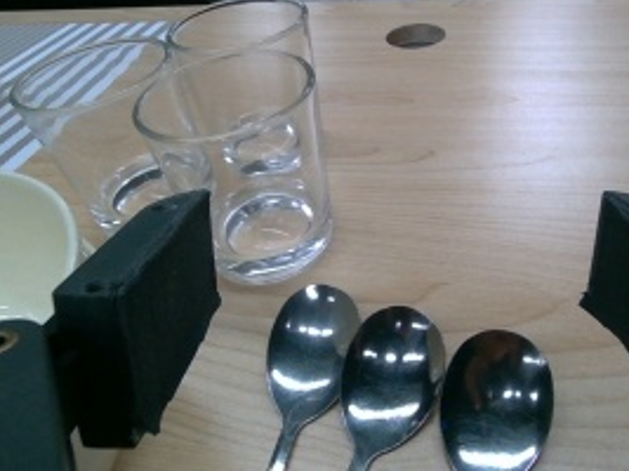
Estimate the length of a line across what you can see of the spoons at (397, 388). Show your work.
Real size ≈ 3.3 cm
Opposite edges: (342, 388), (439, 388)
Apparent size = 439 − 342 = 97 px
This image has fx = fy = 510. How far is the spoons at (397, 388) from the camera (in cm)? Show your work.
Depth = focal length × real size / apparent size = 510 × 3.3 / 97 = 17.4 cm
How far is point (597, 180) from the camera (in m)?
0.264
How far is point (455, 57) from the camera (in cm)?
38.6
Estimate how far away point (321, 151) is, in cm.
22.3
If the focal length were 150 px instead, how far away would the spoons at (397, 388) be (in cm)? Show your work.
Depth = focal length × real size / apparent size = 150 × 3.3 / 97 = 5.1 cm
